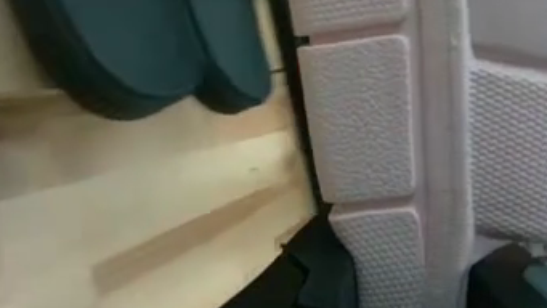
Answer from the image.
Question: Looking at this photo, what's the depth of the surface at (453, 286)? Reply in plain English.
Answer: Its depth is about 0.073 metres.

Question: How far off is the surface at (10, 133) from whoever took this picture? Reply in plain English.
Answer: 0.275 metres from the camera.

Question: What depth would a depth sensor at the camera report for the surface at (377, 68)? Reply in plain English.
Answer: Approximately 0.074 metres.

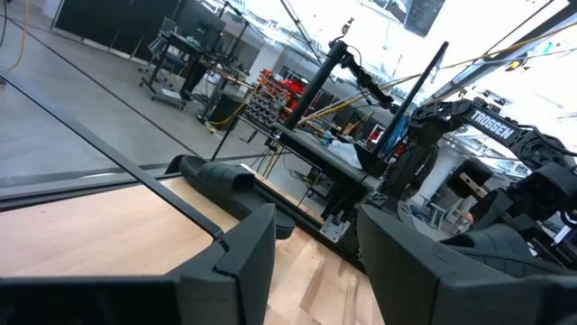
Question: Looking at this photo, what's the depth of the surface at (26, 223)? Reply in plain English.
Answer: Its depth is about 0.277 metres.

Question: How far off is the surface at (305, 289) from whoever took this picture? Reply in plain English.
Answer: 0.524 metres from the camera.

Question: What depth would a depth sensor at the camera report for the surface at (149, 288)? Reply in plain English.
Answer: Approximately 0.035 metres.

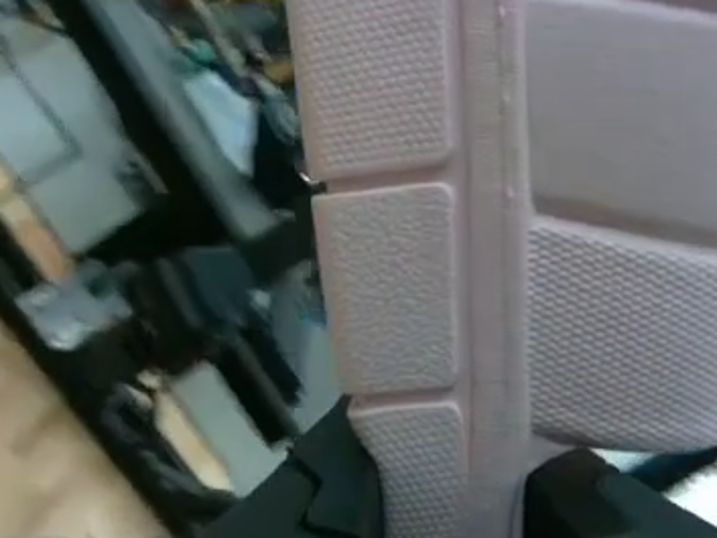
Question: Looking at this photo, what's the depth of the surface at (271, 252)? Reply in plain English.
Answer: Its depth is about 0.561 metres.

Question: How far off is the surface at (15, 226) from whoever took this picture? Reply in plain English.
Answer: 0.605 metres from the camera.

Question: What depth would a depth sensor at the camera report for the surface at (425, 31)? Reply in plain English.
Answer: Approximately 0.073 metres.

